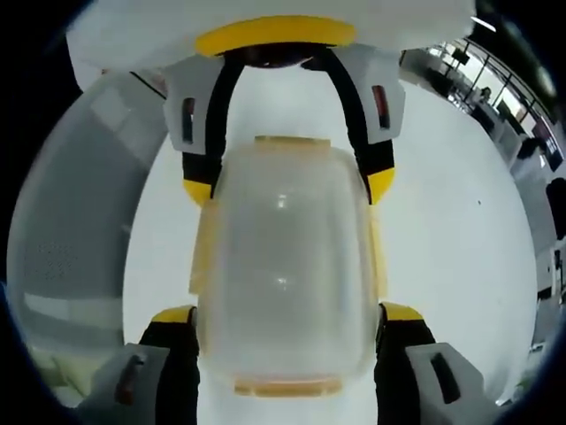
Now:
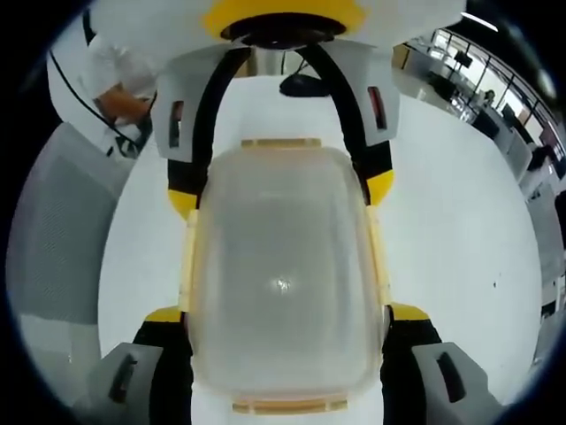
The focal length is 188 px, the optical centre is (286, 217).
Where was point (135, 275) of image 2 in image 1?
hidden
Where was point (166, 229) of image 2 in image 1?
[230, 130]
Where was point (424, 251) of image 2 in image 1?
[413, 156]
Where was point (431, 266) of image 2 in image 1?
[420, 166]
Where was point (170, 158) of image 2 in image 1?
moved
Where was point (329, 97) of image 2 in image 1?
hidden
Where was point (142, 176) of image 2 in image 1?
hidden
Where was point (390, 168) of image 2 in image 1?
on the gripper
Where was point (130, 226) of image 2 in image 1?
hidden
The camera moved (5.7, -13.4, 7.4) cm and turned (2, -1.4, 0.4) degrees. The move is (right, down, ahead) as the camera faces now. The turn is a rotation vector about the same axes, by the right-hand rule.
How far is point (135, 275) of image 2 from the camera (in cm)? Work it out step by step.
Same point in image 1: hidden, so can't triangulate
Estimated depth: about 15.4 cm
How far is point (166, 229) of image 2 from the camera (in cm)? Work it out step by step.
Same point in image 1: (230, 130)
Lens distortion: too large to triangulate
Estimated depth: about 17.9 cm
